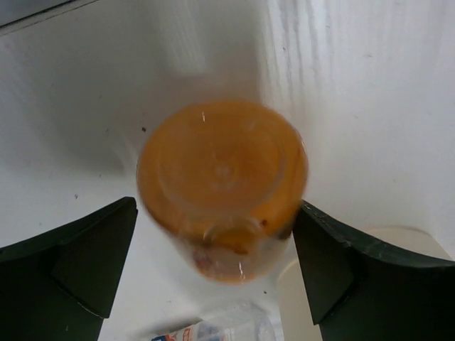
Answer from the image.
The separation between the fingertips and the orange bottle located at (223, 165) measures 2.9 cm.
